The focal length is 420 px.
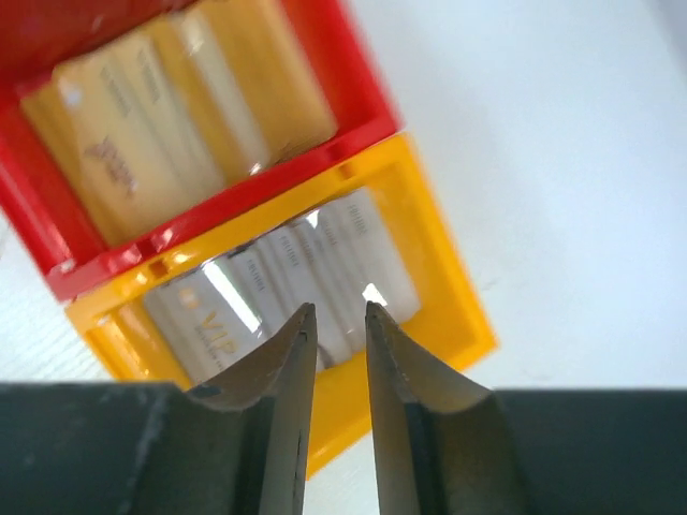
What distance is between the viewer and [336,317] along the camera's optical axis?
9.87 inches

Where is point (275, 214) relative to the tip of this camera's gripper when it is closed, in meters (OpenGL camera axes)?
(-0.029, 0.039, -0.033)

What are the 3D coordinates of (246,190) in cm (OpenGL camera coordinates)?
(-4.2, 3.1, -17.8)

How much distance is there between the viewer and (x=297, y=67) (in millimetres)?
236

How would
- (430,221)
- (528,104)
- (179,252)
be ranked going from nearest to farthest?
(179,252) < (430,221) < (528,104)

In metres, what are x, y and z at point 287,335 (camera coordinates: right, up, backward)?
(-0.015, -0.019, -0.110)

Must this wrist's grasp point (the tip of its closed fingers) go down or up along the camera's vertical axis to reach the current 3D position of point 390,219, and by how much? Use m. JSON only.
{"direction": "up", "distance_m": 0.043}

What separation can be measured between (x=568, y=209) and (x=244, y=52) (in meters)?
0.250

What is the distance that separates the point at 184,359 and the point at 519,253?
0.236 meters

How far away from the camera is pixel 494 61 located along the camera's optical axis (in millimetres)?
288

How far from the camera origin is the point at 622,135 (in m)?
0.320

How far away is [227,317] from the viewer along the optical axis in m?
0.236

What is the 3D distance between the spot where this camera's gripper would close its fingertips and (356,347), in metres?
0.111

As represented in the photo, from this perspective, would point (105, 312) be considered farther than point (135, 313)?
No

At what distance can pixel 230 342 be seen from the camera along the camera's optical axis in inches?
9.41

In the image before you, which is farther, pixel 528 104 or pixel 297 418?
pixel 528 104

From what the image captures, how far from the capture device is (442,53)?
278 millimetres

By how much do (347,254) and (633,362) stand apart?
26.6 cm

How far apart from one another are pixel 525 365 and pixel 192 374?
235mm

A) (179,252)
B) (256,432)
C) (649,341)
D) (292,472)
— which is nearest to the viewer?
(256,432)

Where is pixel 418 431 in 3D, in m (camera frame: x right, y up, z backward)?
(0.009, -0.020, -0.051)

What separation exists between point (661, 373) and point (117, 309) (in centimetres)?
40.9

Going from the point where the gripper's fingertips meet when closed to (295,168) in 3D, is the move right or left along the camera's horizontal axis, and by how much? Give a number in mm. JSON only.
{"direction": "left", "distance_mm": 20}

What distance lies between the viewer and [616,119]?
0.318 meters

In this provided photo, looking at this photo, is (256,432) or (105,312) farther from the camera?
(105,312)

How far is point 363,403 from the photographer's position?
21.0cm

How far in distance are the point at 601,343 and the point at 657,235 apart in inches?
3.93
